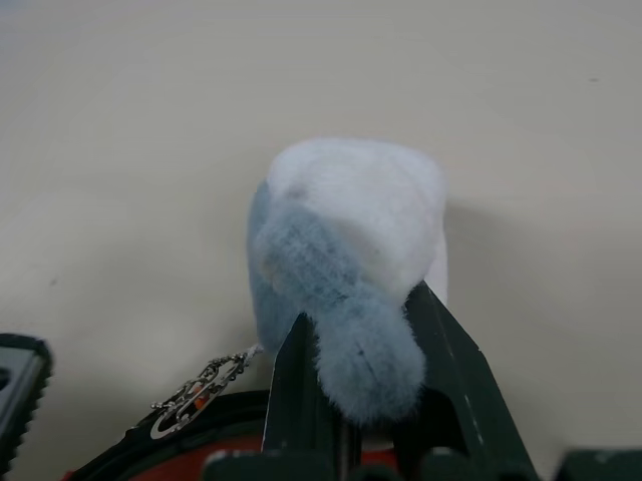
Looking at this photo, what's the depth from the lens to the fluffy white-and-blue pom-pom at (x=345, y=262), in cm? ~6.3 centimeters.
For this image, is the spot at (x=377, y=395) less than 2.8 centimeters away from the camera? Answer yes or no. No.
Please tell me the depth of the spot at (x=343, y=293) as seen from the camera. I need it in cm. ~6.2 centimeters.
